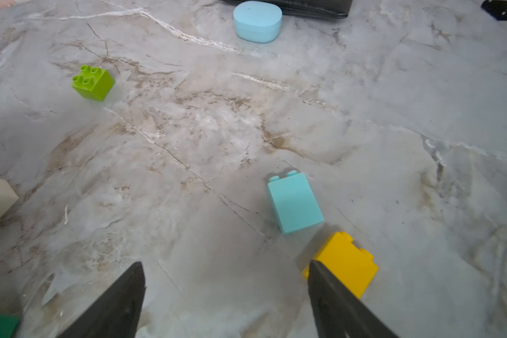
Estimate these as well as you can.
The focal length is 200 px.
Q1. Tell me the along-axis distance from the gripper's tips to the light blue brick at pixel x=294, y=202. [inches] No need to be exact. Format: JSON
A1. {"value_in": 3}

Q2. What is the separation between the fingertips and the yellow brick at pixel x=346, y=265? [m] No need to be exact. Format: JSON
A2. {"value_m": 0.10}

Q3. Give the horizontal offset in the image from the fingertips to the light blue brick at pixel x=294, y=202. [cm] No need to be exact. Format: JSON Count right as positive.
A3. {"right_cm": 5}

